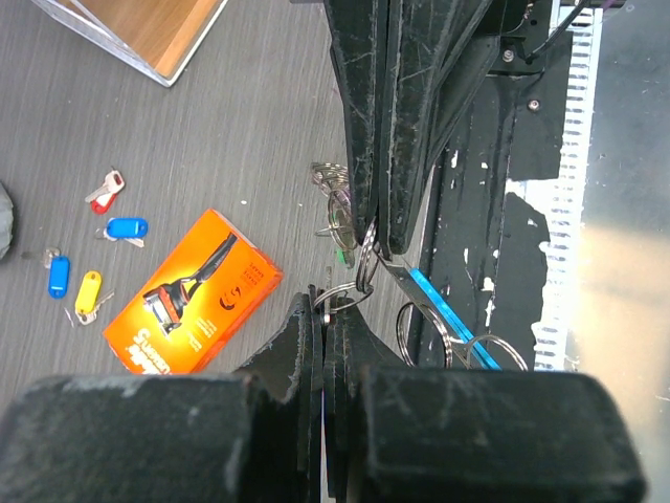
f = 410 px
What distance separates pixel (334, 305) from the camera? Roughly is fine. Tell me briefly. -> Approximately 13 cm.
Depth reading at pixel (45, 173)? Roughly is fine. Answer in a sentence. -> I'd say 48 cm.
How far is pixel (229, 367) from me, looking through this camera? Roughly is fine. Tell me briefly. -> Estimated at 42 cm.
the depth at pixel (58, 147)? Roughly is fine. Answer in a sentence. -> The camera is 48 cm from pixel (58, 147).
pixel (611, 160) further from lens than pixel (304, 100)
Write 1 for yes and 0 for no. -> 0
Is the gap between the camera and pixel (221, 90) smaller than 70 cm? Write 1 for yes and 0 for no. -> 1
